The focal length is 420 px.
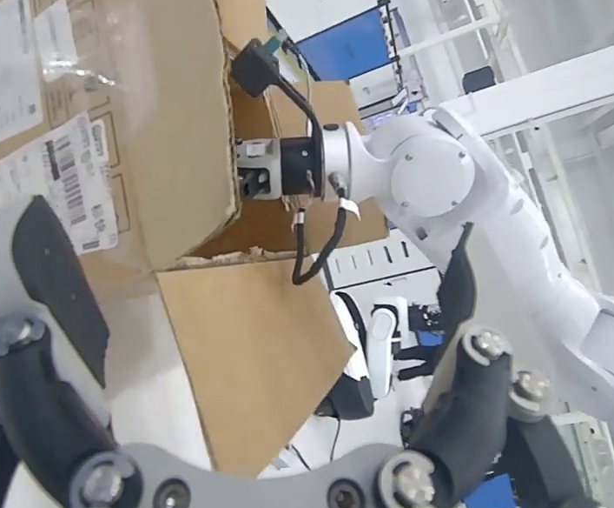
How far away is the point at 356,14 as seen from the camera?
3795 millimetres

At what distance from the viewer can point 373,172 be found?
36.6 cm

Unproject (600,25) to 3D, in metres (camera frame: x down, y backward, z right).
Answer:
(-3.276, -5.878, 4.247)

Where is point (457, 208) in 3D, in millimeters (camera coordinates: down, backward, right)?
(-42, -385, 134)

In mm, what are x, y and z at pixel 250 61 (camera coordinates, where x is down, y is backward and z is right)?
(-149, -304, -42)

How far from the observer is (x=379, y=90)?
226.31 inches

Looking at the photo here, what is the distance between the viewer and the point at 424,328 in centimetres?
245.7

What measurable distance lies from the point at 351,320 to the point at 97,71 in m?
2.45

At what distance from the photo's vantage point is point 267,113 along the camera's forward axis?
447mm

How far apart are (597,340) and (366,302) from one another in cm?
299.3

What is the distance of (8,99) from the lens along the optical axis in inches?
9.61

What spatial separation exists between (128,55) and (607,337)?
0.50 meters

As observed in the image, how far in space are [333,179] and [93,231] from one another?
21.2 centimetres

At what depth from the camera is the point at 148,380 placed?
0.43 meters

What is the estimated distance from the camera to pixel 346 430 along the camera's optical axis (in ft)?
9.94

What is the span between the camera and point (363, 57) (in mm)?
4706

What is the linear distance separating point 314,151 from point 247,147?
0.210 ft
